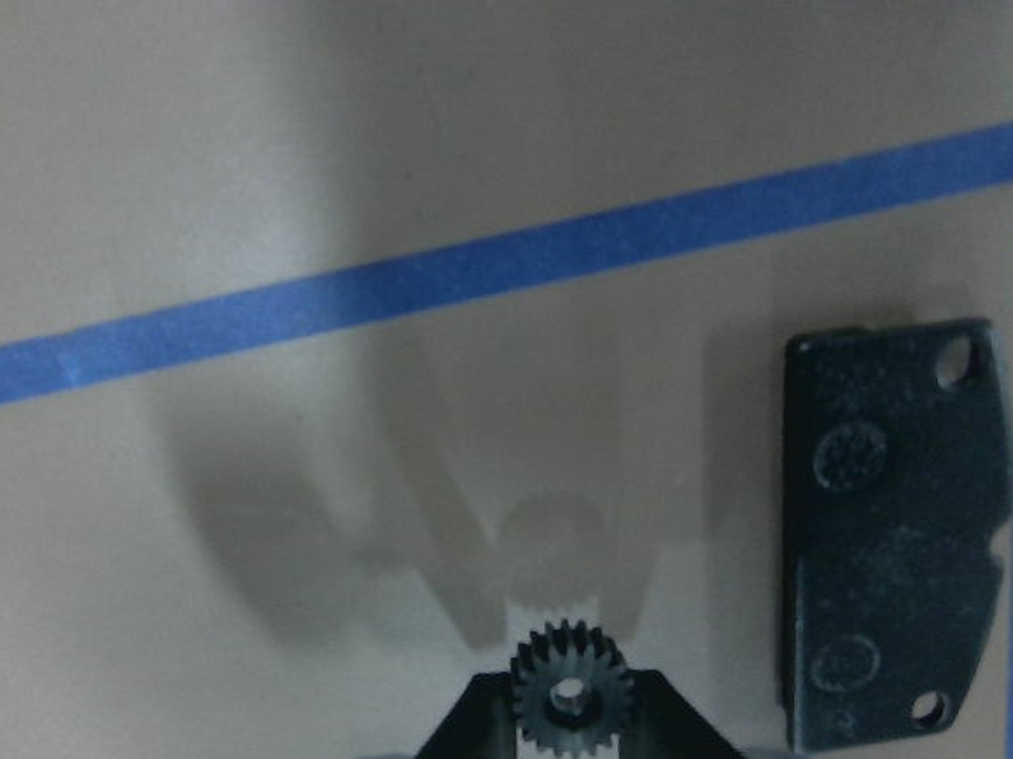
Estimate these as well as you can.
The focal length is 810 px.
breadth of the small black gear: 21 mm
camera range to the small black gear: 149 mm
